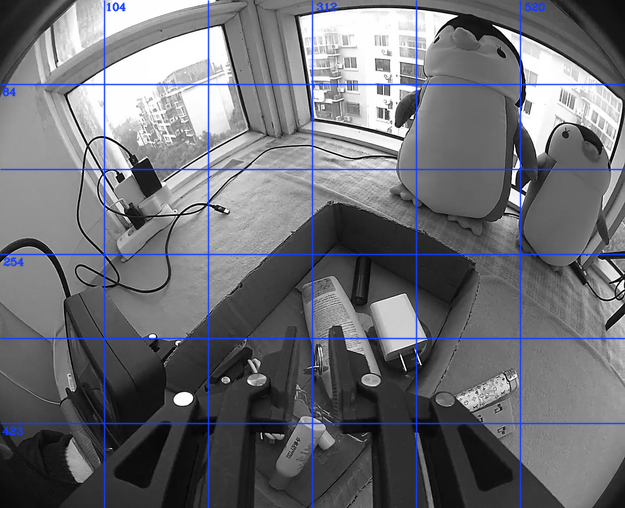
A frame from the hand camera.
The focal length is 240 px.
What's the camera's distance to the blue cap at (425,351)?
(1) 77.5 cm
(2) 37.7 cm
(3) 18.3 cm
3
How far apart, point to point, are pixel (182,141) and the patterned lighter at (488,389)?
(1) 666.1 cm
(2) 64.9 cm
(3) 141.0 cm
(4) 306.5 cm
2
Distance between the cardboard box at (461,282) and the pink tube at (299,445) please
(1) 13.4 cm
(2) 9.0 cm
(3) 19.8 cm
3
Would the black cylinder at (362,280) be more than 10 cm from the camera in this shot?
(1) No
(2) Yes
2
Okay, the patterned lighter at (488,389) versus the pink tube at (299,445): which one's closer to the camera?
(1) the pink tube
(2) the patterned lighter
1
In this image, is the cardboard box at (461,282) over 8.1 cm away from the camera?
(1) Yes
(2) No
1
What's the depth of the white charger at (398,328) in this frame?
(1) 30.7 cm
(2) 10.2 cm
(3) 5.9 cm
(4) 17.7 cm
4
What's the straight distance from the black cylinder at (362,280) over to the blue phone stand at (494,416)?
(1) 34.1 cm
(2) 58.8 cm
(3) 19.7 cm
3
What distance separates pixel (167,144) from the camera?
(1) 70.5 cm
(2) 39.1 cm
2
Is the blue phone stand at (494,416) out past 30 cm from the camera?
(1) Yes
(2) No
2
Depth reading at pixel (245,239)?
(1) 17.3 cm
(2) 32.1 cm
2
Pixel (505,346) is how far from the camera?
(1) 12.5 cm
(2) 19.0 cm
2
